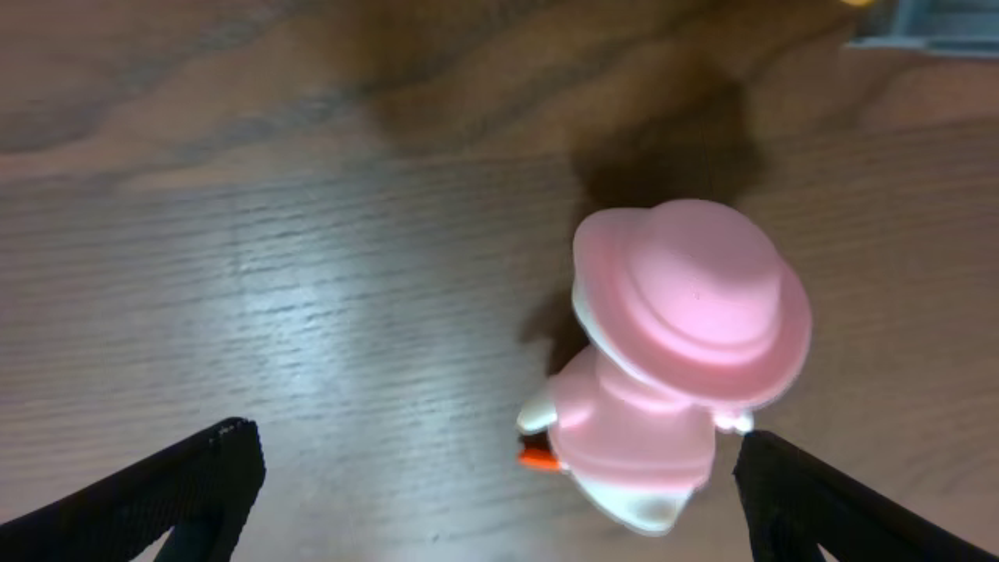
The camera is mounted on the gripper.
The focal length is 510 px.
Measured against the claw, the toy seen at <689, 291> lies right.
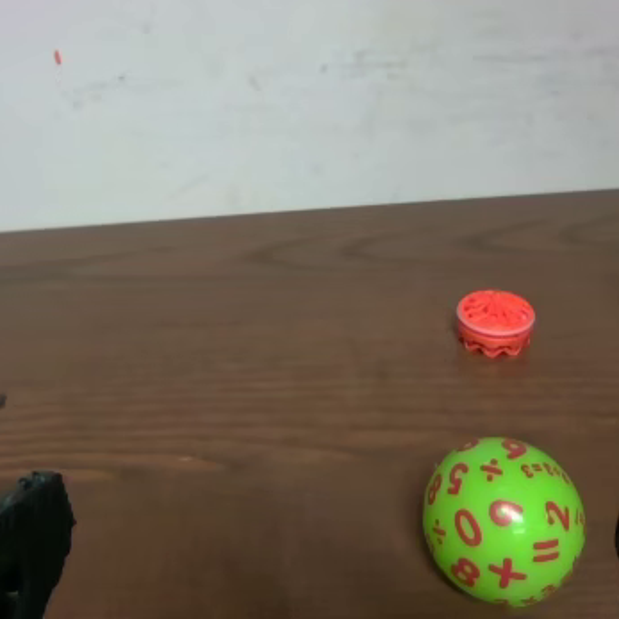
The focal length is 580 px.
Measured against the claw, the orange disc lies right.
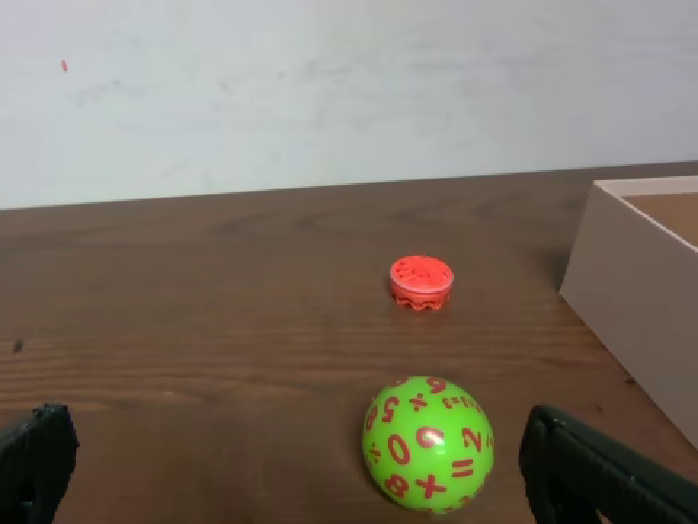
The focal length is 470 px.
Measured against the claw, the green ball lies right.
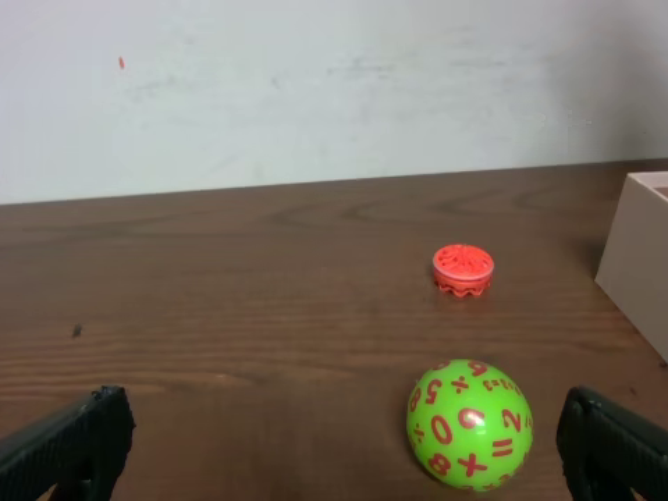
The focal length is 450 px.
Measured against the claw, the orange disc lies right.
